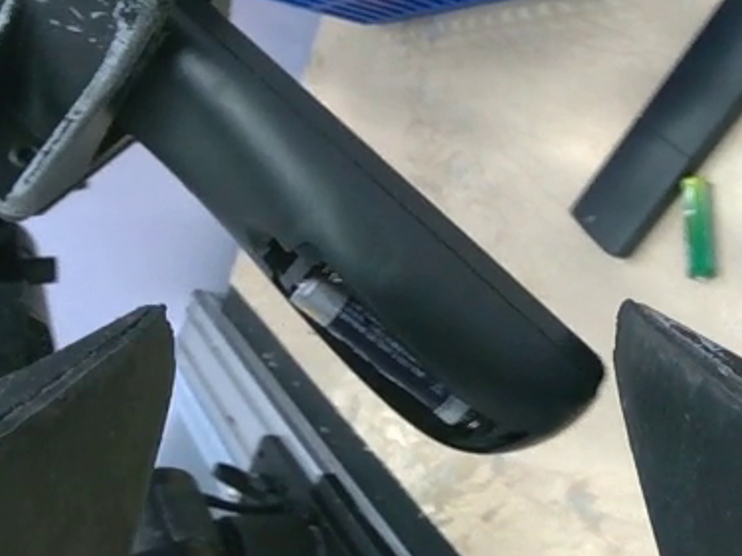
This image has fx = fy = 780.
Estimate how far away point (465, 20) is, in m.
0.48
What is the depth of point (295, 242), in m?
0.15
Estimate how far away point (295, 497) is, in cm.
51.1
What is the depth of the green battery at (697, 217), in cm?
32.4
